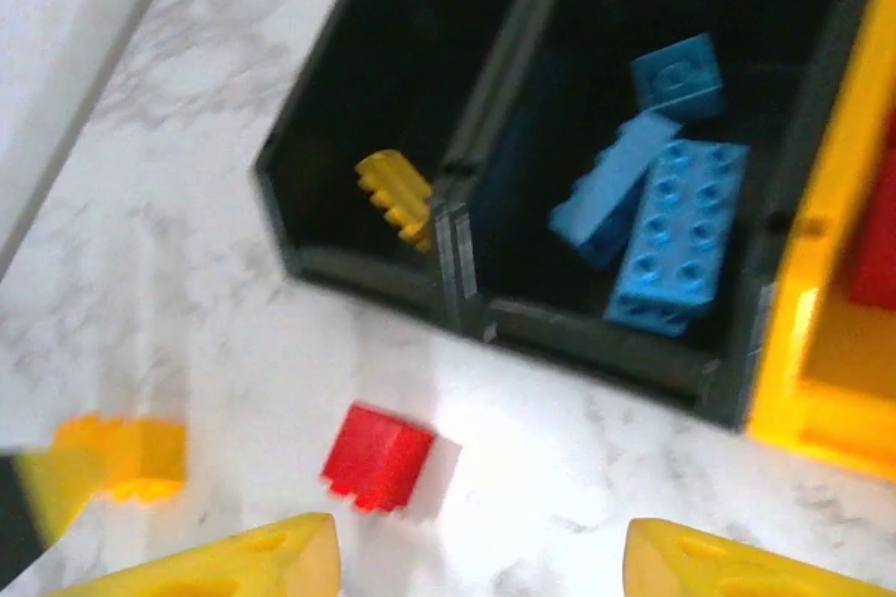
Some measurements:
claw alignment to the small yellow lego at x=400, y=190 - 0.043m left / 0.005m up.
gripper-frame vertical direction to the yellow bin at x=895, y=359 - Down.
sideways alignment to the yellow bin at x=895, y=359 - 0.149m right.
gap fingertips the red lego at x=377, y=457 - 0.176m.
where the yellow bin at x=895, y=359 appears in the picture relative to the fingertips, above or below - Above.
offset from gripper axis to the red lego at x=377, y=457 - 0.047m left / 0.093m down.
